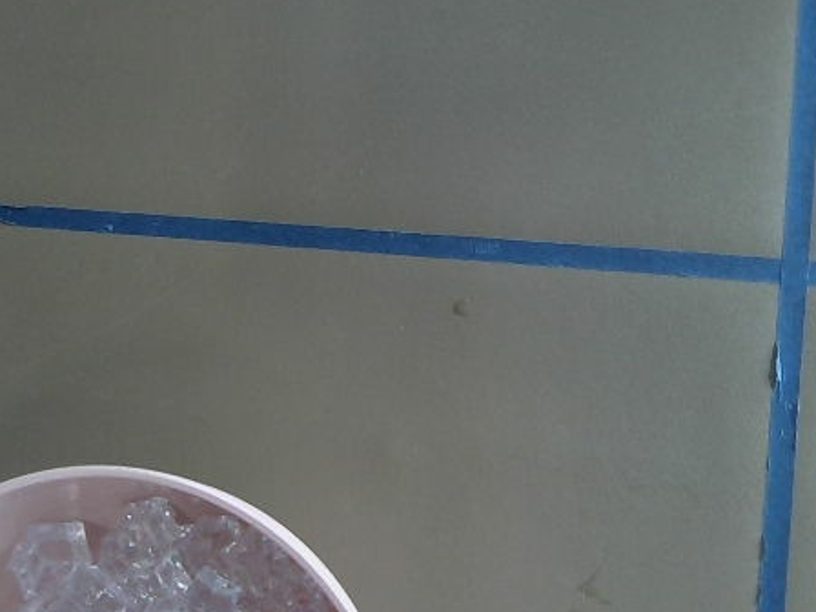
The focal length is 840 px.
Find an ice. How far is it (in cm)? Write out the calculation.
Position in the image: (50, 549)
Opposite edges: (19, 581), (81, 525)
Span in the image = sqrt((81 - 19)^2 + (581 - 525)^2) = 84 px
Actual span ≈ 3.3 cm
Depth = focal length * actual span / span in the image = 840 * 3.3 / 84 = 33.0 cm
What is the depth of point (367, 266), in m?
0.36
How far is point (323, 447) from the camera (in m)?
0.36
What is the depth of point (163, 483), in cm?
27.2
